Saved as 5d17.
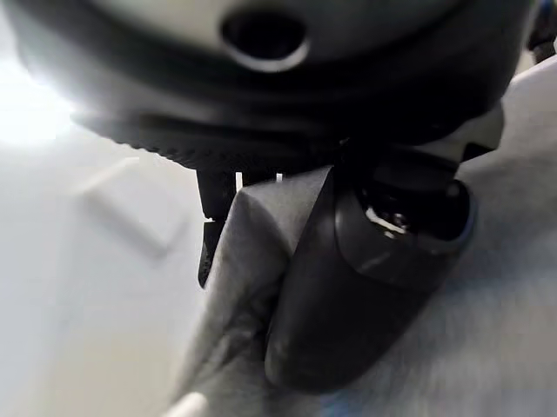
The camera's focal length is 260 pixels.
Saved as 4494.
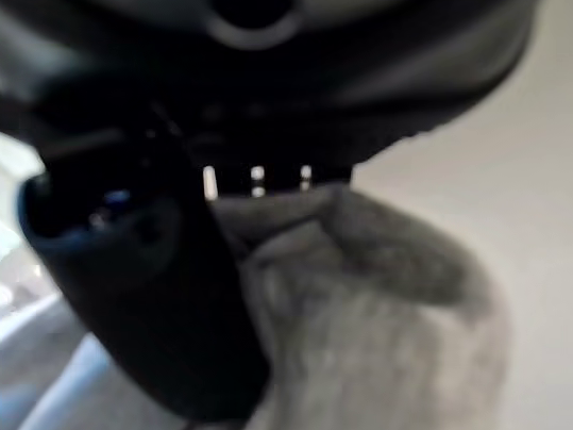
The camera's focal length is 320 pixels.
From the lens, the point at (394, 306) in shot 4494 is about 6.7 centimeters away.
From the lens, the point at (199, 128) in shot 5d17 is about 6.3 centimeters away.
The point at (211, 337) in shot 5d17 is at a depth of 9.2 centimeters.
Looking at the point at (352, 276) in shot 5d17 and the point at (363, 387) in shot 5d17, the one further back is the point at (363, 387) in shot 5d17.
